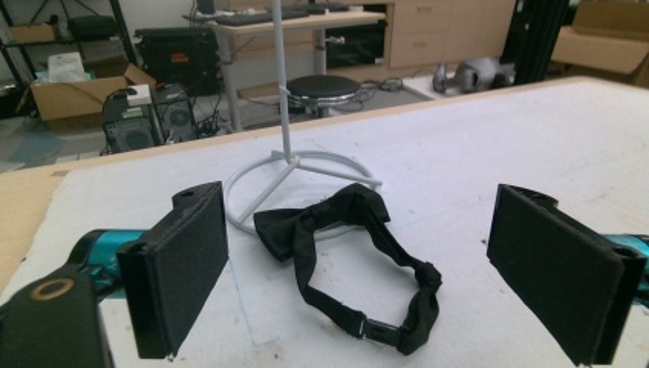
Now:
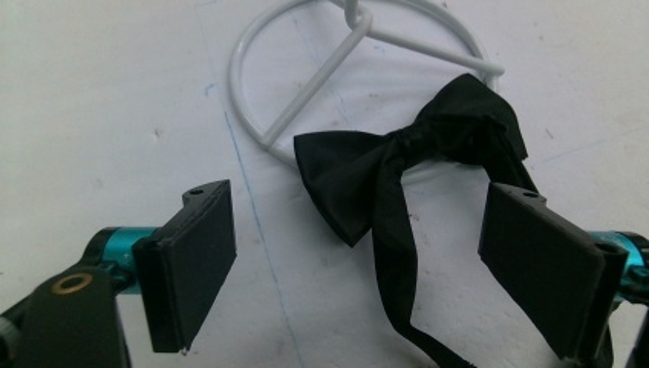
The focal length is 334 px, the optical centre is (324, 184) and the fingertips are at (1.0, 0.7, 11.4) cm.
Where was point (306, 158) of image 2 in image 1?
[259, 221]
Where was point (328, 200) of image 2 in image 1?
[269, 236]
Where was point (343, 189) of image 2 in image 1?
[279, 233]
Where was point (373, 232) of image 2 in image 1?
[292, 251]
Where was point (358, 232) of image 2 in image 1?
[285, 252]
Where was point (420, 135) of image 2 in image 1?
[324, 208]
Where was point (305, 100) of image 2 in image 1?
[262, 199]
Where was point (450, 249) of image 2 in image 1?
[347, 270]
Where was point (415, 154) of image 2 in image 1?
[322, 218]
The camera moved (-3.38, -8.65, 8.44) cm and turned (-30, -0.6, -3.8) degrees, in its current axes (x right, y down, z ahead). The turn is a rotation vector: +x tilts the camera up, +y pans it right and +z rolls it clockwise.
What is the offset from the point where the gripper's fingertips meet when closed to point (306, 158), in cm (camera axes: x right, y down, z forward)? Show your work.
In image 1: (259, 221)
Lens distortion: small
With the camera's turn undone = (259, 221) rotated by (30, 0.6, 3.8) degrees = (261, 33)
Parallax in y = 33 − 158 = -125 px
Pixels from centre = 33 − 184 = -151 px
Depth = (focal length × move down − pixels from centre × move ahead) / parallax = (334 × (-8.65) − (-151) × 8.44) / (-125) = (-2889.1 − (-1274.44)) / (-125) = -1614.66 / (-125) = 12.9 cm
Right of the camera = (x − centre x) × depth / focal length = (306 − 324) × 12.9 / 334 = -0.7 cm
Down from the camera = (y − centre y) × depth / focal length = (158 − 184) × 12.9 / 334 = -1.0 cm
Offset = (right, down, depth) − fingertips = (-0.7, -1.0, 12.9) − (1.0, 0.7, 11.4) = (-1.7, -1.7, 1.5) cm
Between the fingers? no
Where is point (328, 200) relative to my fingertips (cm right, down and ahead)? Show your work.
In image 1: (269, 236)
Lens distortion: small
With the camera's turn undone = (269, 236) rotated by (30, 0.6, 3.8) degrees = (272, 51)
Parallax in y = 51 − 200 = -149 px
Pixels from centre = 51 − 184 = -133 px
Depth = (focal length × move down − pixels from centre × move ahead) / parallax = (334 × (-8.65) − (-133) × 8.44) / (-149) = (-2889.1 − (-1122.52)) / (-149) = -1766.58 / (-149) = 11.9 cm
Right of the camera = (x − centre x) × depth / focal length = (328 − 324) × 11.9 / 334 = 0.1 cm
Down from the camera = (y − centre y) × depth / focal length = (200 − 184) × 11.9 / 334 = 0.6 cm
Offset = (right, down, depth) − fingertips = (0.1, 0.6, 11.9) − (1.0, 0.7, 11.4) = (-0.9, -0.1, 0.5) cm
Between the fingers? maybe
